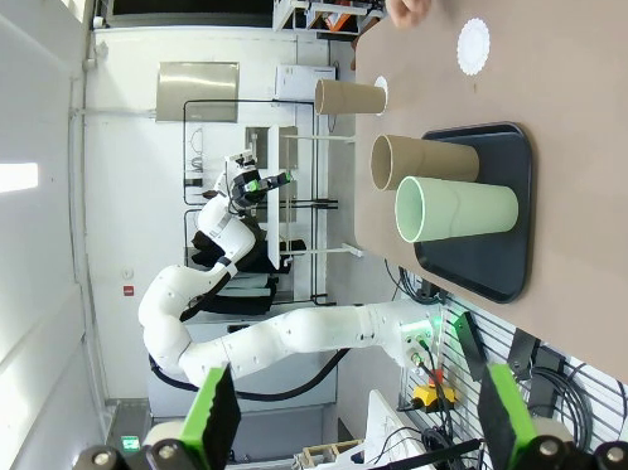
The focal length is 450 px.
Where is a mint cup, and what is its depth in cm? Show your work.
Location: (435, 208)
Edges: (456, 182), (456, 236)
Size in pixels = 236 - 182 = 54 px
Actual size ≈ 7.2 cm
Depth = focal length × actual size / size in pixels = 450 × 7.2 / 54 = 60.0 cm
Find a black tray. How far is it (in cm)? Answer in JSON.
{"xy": [488, 263], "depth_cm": 67.9}
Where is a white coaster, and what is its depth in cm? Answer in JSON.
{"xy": [474, 37], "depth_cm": 66.7}
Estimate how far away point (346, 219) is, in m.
4.006
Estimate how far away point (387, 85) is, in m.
1.019
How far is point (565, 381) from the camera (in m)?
0.675
